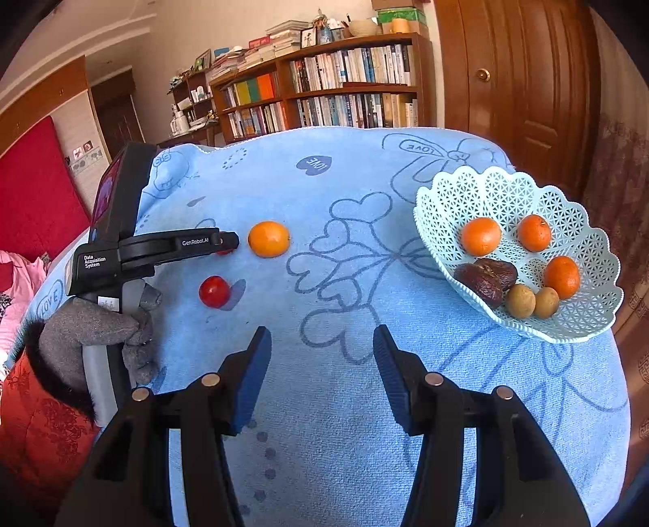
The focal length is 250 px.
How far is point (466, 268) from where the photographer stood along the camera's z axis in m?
0.146

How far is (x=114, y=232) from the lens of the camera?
0.397 ft

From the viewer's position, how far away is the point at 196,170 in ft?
1.624

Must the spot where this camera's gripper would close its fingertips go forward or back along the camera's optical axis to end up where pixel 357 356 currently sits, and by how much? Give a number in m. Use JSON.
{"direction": "forward", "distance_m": 0.033}

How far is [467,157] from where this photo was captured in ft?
1.126

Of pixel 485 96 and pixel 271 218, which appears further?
pixel 485 96

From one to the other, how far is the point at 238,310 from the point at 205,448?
0.550 feet

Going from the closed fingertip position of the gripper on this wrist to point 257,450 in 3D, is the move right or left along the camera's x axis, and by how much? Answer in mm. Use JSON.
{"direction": "left", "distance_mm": 41}

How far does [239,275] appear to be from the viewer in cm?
23.8

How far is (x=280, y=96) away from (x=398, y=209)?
4.730 ft

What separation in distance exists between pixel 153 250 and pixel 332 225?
0.183m

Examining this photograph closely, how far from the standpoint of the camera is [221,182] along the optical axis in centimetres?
41.7

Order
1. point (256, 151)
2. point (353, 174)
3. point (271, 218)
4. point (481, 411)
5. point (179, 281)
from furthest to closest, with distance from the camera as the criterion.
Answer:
point (256, 151) > point (353, 174) > point (271, 218) > point (179, 281) > point (481, 411)

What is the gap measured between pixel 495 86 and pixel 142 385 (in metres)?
1.442

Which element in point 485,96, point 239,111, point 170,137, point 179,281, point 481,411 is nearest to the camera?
point 481,411

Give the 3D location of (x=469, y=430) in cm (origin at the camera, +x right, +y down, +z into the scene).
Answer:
(9.0, 10.0, 10.9)

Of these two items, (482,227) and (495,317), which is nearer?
(495,317)

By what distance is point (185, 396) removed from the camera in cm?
6.4

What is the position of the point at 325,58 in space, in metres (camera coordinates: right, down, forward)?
(0.014, -1.094, 0.971)

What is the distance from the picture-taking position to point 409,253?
0.224m

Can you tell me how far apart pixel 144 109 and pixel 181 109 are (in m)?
2.172

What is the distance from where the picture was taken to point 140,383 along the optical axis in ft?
0.465

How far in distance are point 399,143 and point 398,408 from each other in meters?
0.459

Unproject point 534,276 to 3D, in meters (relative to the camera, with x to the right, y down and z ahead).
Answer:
(0.199, 0.009, 0.172)

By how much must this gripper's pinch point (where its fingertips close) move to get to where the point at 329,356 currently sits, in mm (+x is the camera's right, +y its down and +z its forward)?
(4, 26, 36)

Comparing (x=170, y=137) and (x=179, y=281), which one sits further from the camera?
(x=170, y=137)

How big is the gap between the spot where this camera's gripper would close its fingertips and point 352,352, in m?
0.047
